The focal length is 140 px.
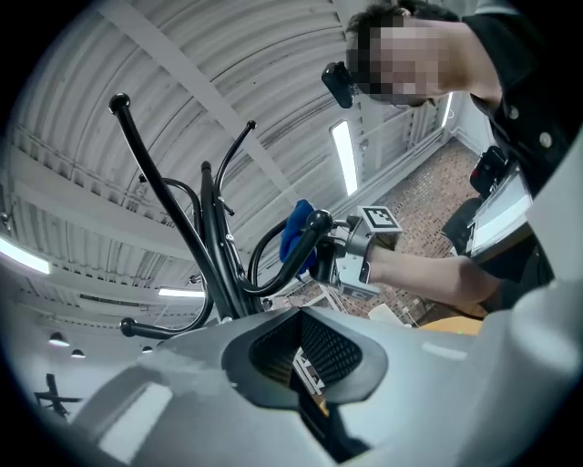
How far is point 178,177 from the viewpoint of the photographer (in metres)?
1.187

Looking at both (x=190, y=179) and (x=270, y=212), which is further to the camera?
(x=270, y=212)

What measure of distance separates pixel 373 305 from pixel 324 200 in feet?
7.520

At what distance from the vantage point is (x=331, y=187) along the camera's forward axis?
101.55 inches

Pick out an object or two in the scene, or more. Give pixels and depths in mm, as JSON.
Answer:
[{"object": "cloth", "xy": [296, 232], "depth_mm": 225}]

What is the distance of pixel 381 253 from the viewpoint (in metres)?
0.194

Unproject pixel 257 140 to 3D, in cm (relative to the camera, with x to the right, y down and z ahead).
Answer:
(-38.7, -95.0, 114.9)

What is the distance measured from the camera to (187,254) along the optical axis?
163.3 centimetres

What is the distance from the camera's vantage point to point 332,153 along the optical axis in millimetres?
2010

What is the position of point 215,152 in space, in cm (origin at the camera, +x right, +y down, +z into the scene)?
(-89.4, -93.7, 123.3)

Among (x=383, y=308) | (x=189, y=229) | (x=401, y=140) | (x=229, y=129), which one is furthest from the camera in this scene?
(x=401, y=140)

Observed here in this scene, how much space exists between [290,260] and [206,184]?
0.878 feet

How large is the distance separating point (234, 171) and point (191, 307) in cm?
377.9

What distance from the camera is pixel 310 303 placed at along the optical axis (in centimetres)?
206.6

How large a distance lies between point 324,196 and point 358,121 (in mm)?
1483

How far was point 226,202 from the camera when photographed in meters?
1.784

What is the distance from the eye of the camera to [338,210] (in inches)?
105.31

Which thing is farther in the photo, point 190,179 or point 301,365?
point 301,365
